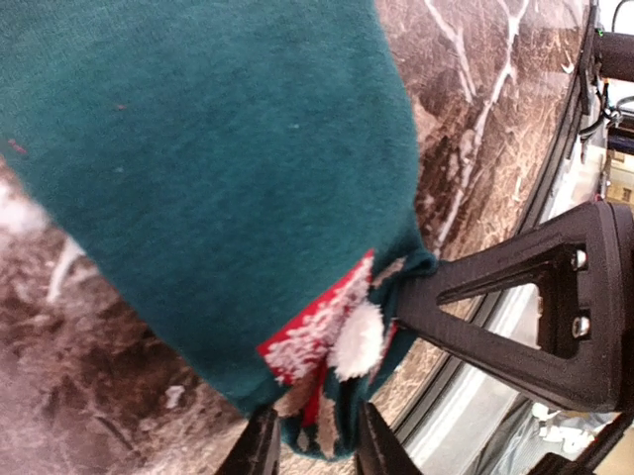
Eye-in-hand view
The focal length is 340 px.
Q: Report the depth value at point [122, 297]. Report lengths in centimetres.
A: Maybe 6.4 centimetres.
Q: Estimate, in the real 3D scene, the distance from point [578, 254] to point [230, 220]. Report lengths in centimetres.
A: Around 10.0 centimetres.
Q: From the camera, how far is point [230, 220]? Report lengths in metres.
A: Close to 0.065 metres.
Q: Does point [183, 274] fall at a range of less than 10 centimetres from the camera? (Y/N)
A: Y
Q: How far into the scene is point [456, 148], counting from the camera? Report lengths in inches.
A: Close to 4.9 inches.
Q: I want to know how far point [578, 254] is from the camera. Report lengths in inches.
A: That's 3.2 inches.
